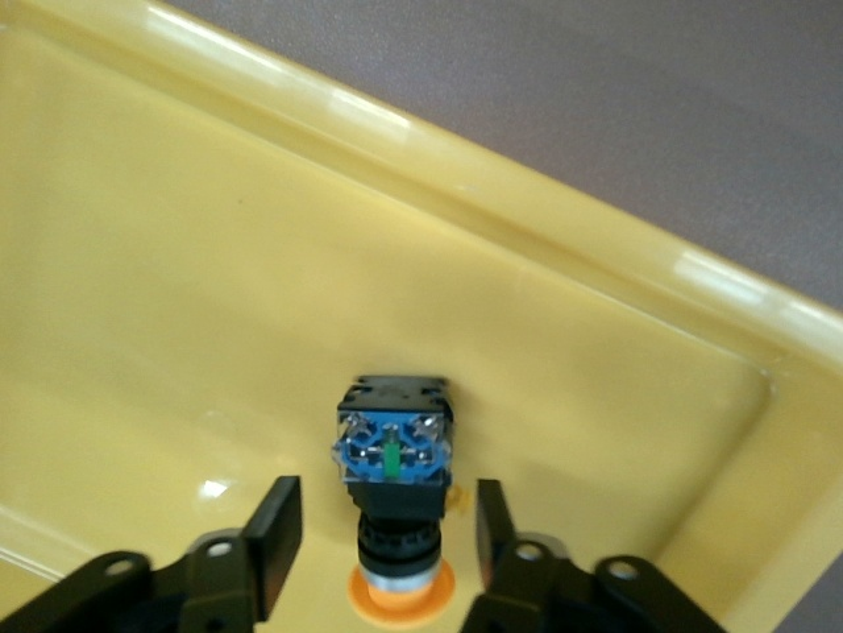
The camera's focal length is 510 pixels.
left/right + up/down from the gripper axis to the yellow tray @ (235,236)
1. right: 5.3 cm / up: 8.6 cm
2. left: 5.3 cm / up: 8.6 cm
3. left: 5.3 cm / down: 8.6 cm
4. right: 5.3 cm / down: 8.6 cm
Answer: 2.
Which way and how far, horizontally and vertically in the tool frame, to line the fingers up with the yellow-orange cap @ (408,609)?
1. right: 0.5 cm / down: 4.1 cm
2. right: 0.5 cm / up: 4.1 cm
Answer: 1.
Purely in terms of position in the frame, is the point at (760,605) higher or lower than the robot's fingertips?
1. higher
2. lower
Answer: 2.
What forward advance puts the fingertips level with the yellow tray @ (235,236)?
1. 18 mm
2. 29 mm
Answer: 1.
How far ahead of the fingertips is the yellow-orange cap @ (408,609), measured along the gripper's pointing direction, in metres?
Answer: 0.005 m
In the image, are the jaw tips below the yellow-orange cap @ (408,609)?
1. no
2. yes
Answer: 1.
